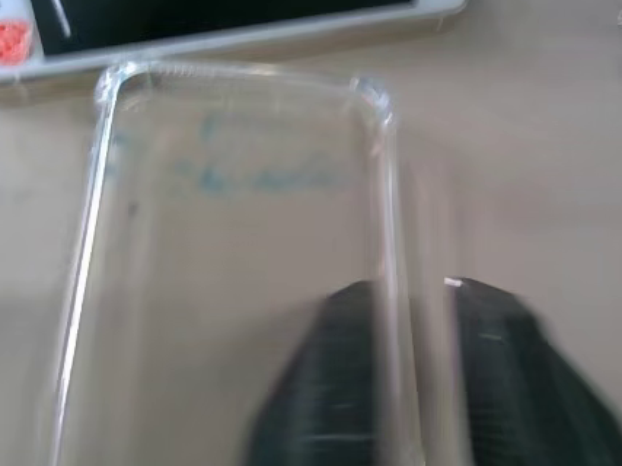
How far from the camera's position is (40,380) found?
9.7 cm

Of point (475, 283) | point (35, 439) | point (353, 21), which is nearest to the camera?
point (35, 439)

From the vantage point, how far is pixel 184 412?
96mm

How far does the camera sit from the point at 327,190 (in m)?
0.12

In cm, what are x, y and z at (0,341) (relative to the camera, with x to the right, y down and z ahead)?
(-5.2, 1.9, 10.0)

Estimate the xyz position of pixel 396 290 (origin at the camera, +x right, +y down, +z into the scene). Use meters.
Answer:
(0.017, 0.011, 0.111)

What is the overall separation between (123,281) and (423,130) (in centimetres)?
7.2

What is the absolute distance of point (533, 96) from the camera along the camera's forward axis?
14.0 centimetres

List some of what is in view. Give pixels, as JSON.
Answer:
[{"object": "clear plastic phone case", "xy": [238, 321]}]

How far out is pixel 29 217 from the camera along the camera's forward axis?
11.2 cm

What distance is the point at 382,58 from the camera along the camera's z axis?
0.459 ft

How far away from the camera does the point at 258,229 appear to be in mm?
115

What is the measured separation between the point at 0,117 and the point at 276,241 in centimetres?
6.1

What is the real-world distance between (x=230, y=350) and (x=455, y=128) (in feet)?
0.24

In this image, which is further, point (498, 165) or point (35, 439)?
point (498, 165)

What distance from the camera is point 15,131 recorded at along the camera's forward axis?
0.396 ft

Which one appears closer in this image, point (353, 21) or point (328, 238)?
point (328, 238)
